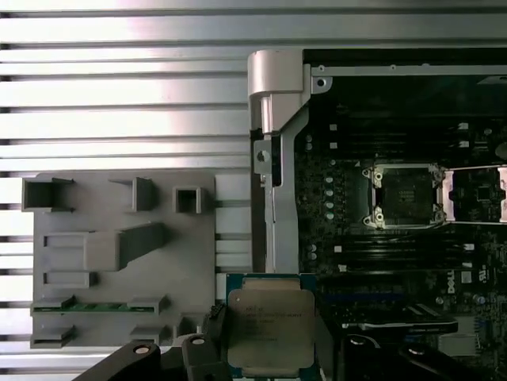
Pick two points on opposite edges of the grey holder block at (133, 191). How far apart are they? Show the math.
Actual span ≈ 3.5 cm
Edges: (132, 180), (135, 212)
Span in pixels = √((135 − 132)² + (212 − 180)²) = 32 px
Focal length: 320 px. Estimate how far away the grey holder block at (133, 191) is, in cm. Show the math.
Distance = focal length × actual span ÷ span in pixels = 320 × 3.5 ÷ 32 = 35.0 cm
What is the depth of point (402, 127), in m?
0.363
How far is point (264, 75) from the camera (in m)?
0.216
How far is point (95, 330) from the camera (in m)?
0.372
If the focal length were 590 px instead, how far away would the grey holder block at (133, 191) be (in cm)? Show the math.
Distance = focal length × actual span ÷ span in pixels = 590 × 3.5 ÷ 32 = 64.5 cm
